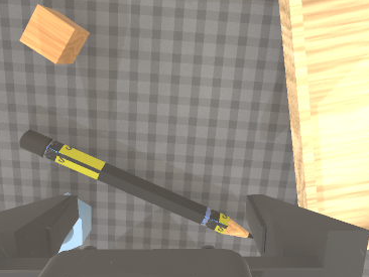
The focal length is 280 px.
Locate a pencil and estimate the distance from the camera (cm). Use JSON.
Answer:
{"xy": [129, 183], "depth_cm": 14.2}

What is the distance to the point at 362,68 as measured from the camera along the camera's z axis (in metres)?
0.130

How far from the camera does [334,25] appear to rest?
4.94 inches

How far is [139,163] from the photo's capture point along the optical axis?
15.0cm

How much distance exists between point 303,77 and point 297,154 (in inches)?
1.57

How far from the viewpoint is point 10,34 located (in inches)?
5.26

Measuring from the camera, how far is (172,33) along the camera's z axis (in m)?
0.131

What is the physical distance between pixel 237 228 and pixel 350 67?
100 mm

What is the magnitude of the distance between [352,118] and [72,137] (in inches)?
5.68

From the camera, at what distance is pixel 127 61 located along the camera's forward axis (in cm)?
13.6

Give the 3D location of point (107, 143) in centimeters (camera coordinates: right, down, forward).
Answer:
(-4.1, 0.3, 14.8)

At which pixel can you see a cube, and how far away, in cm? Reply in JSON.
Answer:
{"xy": [54, 35], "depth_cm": 11.7}

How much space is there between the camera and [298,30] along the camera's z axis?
11.6 centimetres

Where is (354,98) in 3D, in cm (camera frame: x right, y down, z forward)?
(8.4, -2.0, 13.4)

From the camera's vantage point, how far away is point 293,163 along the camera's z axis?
0.485 feet

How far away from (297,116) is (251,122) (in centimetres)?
2.3
